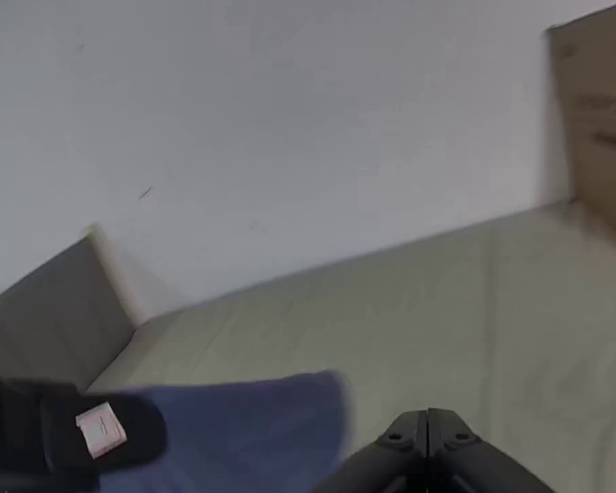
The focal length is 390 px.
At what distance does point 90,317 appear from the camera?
3.728 feet

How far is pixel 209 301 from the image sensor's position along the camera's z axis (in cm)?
125.6

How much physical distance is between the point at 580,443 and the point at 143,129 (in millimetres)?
1285

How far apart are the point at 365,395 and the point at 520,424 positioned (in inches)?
9.59

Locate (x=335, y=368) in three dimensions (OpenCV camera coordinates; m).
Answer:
(0.042, 0.214, 0.665)

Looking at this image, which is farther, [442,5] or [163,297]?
[163,297]

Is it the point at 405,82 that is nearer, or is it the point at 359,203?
the point at 405,82

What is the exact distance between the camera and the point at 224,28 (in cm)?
97.7

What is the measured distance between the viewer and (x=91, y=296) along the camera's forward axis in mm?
1169

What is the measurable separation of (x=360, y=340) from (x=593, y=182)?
698mm

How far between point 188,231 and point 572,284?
1075 millimetres

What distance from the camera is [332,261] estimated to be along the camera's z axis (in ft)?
3.778

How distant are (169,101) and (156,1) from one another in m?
0.315

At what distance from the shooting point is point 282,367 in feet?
2.397

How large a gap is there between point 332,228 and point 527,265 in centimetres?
57.0

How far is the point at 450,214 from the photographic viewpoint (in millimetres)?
1037

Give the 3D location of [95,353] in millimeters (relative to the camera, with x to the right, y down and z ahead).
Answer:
(-687, 317, 1103)

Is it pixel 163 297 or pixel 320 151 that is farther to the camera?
pixel 163 297

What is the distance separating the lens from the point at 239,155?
1.099 metres

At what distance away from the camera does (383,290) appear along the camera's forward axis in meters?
0.863

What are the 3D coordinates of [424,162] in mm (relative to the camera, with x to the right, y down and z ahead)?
(309, -232, 1002)

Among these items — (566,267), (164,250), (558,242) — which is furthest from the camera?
(164,250)

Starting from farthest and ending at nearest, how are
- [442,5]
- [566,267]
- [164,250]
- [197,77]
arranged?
[164,250], [197,77], [442,5], [566,267]
